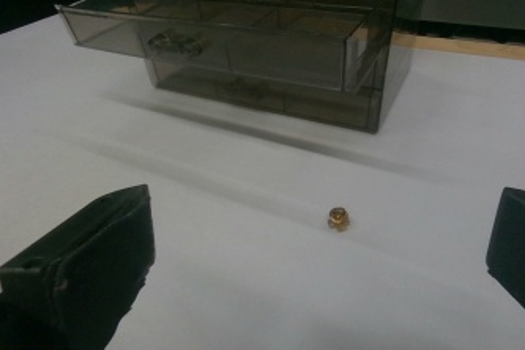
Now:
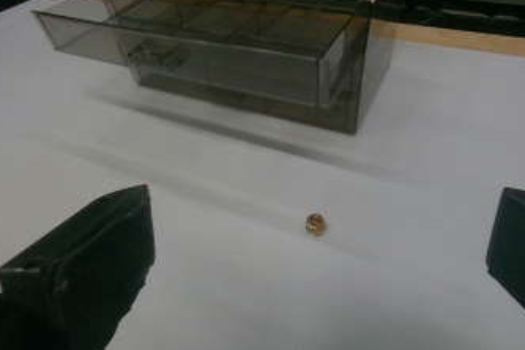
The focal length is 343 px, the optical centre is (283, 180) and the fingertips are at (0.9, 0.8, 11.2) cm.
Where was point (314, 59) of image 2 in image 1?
[342, 36]
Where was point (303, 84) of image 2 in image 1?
[329, 67]
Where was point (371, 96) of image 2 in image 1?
[391, 99]
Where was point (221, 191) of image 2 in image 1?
[238, 186]
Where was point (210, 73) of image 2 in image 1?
[232, 60]
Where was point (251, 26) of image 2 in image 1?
[273, 19]
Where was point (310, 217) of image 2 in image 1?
[332, 211]
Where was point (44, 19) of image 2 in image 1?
[69, 16]
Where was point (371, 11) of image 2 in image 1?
[396, 1]
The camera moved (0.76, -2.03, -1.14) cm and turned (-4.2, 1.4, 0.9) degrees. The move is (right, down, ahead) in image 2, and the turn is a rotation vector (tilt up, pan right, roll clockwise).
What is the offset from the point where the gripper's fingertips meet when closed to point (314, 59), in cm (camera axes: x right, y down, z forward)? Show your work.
Same point in image 1: (342, 36)
Lens distortion: small
Without the rotation = (342, 36) rotated by (4.2, -1.4, -0.9) degrees = (333, 5)
Parallax in y = 5 − 59 = -54 px
Pixels from centre = 5 − 180 = -175 px
Depth = (focal length × move down − pixels from centre × move ahead) / parallax = (343 × (-2.03) − (-175) × (-1.14)) / (-54) = (-696.29 − 199.5) / (-54) = -895.79 / (-54) = 16.6 cm
Right of the camera = (x − centre x) × depth / focal length = (314 − 283) × 16.6 / 343 = 1.5 cm
Down from the camera = (y − centre y) × depth / focal length = (59 − 180) × 16.6 / 343 = -5.9 cm
From the fingertips = (right, down, depth) − fingertips = (1.5, -5.9, 16.6) − (0.9, 0.8, 11.2) = (0.6, -6.7, 5.4) cm
Between the fingers? no
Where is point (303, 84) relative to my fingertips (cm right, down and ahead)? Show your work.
Same point in image 1: (329, 67)
Lens distortion: small
Without the rotation = (329, 67) rotated by (4.2, -1.4, -0.9) degrees = (320, 38)
Parallax in y = 38 − 84 = -46 px
Pixels from centre = 38 − 180 = -142 px
Depth = (focal length × move down − pixels from centre × move ahead) / parallax = (343 × (-2.03) − (-142) × (-1.14)) / (-46) = (-696.29 − 161.88) / (-46) = -858.17 / (-46) = 18.7 cm
Right of the camera = (x − centre x) × depth / focal length = (303 − 283) × 18.7 / 343 = 1.1 cm
Down from the camera = (y − centre y) × depth / focal length = (84 − 180) × 18.7 / 343 = -5.2 cm
From the fingertips = (right, down, depth) − fingertips = (1.1, -5.2, 18.7) − (0.9, 0.8, 11.2) = (0.2, -6.0, 7.5) cm
Between the fingers? no
